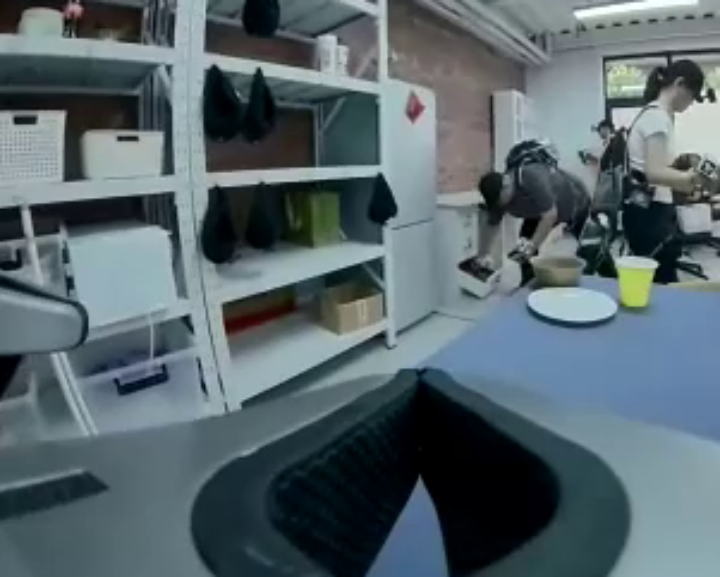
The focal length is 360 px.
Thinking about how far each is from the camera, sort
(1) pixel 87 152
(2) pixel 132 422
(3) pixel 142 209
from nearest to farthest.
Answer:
1. (1) pixel 87 152
2. (2) pixel 132 422
3. (3) pixel 142 209

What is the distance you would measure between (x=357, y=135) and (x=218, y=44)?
93.5 centimetres

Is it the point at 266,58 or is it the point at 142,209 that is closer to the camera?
the point at 142,209

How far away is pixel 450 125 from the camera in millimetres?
3217

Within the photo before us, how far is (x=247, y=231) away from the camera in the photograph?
1374 mm

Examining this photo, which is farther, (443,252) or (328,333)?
(443,252)

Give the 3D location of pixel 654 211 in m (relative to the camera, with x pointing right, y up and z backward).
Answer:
(1.257, 0.270, -1.222)

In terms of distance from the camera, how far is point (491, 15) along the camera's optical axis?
266.9 cm

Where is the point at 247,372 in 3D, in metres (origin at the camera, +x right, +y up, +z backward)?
(-0.503, -0.382, -1.661)

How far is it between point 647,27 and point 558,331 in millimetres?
5152

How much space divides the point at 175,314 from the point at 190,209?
1.174 feet

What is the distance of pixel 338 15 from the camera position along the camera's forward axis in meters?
1.581

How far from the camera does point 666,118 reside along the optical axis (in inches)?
41.27

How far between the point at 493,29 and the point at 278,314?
350.0cm

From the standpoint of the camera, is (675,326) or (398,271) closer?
(675,326)

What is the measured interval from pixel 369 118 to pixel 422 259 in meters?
0.938

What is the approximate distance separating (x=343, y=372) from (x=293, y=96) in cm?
153.6

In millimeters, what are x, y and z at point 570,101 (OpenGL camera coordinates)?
(2910, 2499, -3994)

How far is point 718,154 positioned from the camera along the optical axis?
2.945 m

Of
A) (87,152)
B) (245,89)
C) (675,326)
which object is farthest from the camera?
(245,89)

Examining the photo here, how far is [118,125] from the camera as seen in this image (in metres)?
1.459

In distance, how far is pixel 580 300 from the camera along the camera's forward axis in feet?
1.967

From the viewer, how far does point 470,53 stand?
127.73 inches
